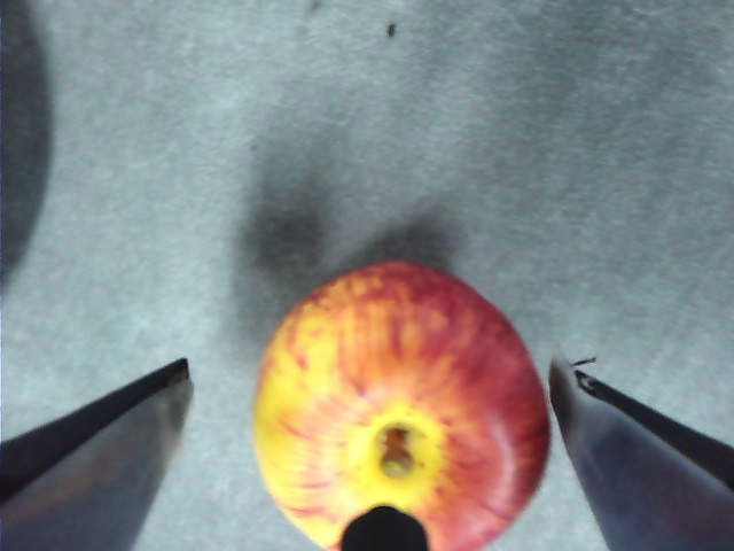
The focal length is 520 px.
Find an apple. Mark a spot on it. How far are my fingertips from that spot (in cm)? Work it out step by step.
Where the fingertips would meet: at (375, 373), depth ≈ 13.4 cm
Apple: at (401, 396), depth ≈ 10.7 cm
Forward = object depth - fingertip depth = 10.7 - 13.4 = -2.7 cm
Right of the fingertips ≈ 0.5 cm
Down from the fingertips ≈ -0.1 cm
Straight-line distance = √(forward² + right² + down²) = √((-2.7)² + 0.5² + (-0.1)²) = 2.7 cm
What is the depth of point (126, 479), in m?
0.101
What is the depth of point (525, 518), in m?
0.179
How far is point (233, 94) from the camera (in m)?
0.163
